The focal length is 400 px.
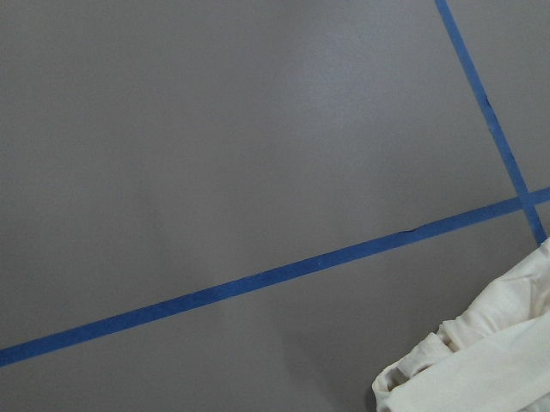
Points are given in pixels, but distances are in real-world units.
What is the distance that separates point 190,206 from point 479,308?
0.207 meters

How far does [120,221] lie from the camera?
0.268 m

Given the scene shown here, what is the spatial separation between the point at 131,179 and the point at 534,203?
11.68 inches

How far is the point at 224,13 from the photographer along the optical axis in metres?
0.308

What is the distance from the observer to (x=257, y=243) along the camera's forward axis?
275 millimetres

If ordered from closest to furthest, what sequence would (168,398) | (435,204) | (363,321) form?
(168,398)
(363,321)
(435,204)

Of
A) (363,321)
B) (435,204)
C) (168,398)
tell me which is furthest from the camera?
(435,204)

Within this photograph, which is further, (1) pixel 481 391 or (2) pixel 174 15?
(2) pixel 174 15

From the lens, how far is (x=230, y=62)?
0.983 feet

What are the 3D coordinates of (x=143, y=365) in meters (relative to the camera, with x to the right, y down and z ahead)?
(-0.083, 0.099, 0.252)

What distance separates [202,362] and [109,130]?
0.560 ft

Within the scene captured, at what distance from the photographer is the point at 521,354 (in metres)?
0.255

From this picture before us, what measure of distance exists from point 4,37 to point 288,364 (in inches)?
12.00

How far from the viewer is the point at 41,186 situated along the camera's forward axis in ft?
0.879

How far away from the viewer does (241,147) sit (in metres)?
0.287

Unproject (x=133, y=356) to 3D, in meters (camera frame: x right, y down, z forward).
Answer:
(-0.090, 0.094, 0.253)

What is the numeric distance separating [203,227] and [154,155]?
0.203 ft

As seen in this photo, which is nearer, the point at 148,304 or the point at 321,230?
the point at 148,304

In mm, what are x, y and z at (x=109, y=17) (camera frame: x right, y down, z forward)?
(-124, -143, 297)

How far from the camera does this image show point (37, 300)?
25.1 cm

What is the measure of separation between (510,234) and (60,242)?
315mm

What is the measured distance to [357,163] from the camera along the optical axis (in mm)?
294

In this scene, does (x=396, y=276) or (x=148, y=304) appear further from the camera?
(x=396, y=276)
